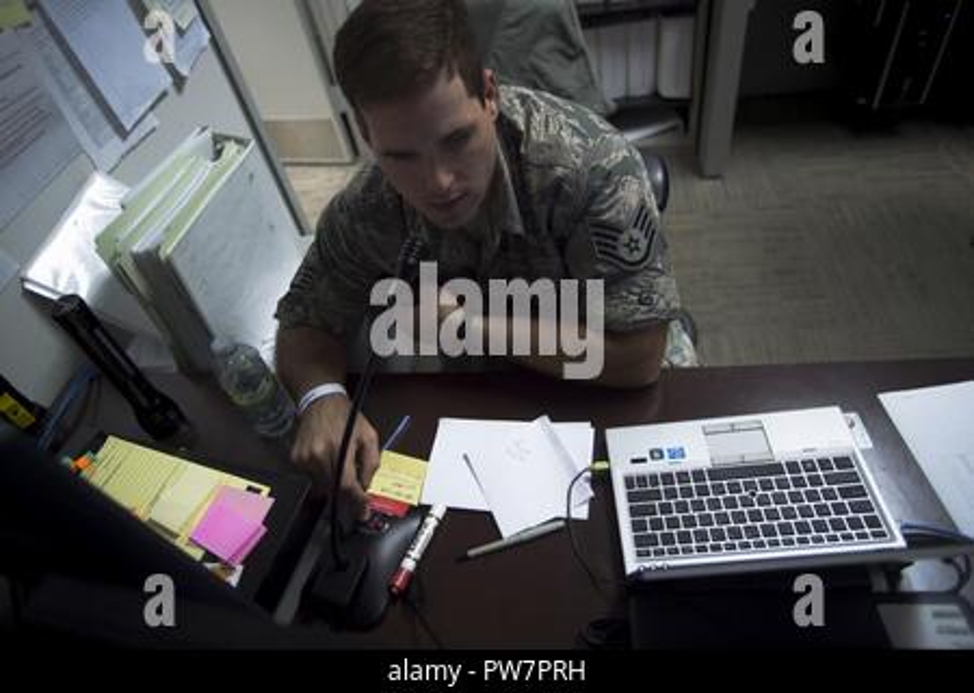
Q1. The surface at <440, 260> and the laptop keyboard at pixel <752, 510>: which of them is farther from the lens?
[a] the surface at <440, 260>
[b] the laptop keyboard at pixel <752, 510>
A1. [a] the surface at <440, 260>

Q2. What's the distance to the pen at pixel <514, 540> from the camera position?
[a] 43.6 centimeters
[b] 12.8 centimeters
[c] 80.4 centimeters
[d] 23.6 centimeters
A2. [c] 80.4 centimeters

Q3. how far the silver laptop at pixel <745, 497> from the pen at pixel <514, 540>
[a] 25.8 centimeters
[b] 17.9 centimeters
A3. [a] 25.8 centimeters

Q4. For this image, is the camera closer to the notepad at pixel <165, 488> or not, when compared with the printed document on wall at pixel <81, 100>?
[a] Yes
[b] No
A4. [a] Yes

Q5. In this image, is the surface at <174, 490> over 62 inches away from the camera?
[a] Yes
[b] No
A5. [b] No

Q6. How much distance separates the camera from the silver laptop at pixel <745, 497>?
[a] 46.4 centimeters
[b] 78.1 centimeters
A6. [b] 78.1 centimeters

